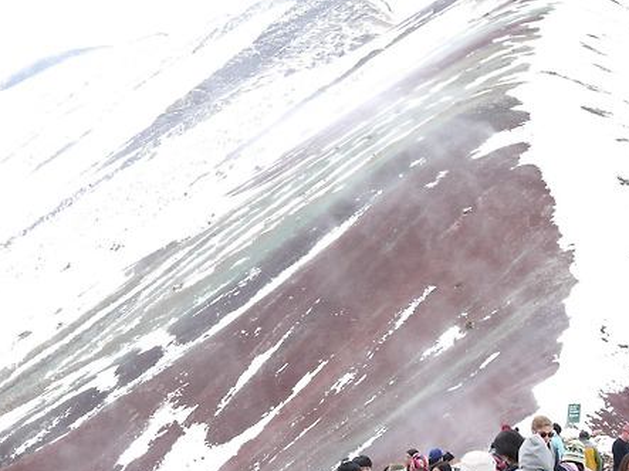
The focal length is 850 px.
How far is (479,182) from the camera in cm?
3616

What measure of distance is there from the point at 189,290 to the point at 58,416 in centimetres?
1068

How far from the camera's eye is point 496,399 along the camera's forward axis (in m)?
20.1

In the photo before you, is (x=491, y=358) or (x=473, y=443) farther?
(x=491, y=358)

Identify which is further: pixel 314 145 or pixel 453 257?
pixel 314 145

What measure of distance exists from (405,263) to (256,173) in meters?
42.2

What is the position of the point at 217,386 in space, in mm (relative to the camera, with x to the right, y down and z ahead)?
(-3931, 6164, 34380)

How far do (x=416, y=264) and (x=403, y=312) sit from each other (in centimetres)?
330

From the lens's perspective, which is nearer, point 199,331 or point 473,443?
point 473,443

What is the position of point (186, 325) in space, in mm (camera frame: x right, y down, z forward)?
(-6305, 4452, 41653)

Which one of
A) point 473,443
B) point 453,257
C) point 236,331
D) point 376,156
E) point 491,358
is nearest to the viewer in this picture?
point 473,443

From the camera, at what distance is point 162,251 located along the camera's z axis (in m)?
64.8

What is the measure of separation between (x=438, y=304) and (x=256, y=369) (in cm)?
829

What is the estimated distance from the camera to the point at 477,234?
1269 inches

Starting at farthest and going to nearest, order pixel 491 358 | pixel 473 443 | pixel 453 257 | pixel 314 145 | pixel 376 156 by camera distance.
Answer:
1. pixel 314 145
2. pixel 376 156
3. pixel 453 257
4. pixel 491 358
5. pixel 473 443

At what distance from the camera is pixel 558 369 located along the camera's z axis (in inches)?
806

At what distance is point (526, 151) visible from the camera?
120ft

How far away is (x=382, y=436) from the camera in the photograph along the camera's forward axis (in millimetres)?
22019

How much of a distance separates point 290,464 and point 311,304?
11903 millimetres

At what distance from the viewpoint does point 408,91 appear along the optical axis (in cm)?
6821

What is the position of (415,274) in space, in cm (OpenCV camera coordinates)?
(386, 151, 3306)

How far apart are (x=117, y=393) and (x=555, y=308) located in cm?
2204

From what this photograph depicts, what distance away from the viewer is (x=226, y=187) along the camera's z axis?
7703cm
